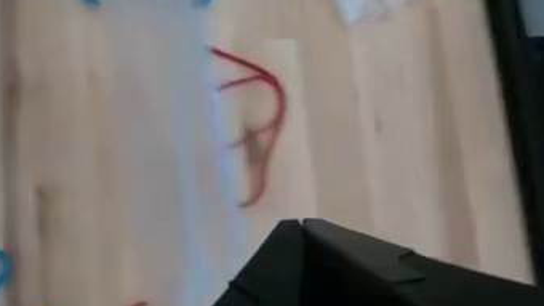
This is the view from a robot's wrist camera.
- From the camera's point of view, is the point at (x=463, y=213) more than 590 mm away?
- Nope
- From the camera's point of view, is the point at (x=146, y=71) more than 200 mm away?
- Yep
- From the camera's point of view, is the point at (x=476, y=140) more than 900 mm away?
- Nope
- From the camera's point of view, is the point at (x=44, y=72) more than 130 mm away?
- Yep
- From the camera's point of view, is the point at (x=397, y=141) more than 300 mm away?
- Yep
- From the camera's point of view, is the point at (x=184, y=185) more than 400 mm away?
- Nope
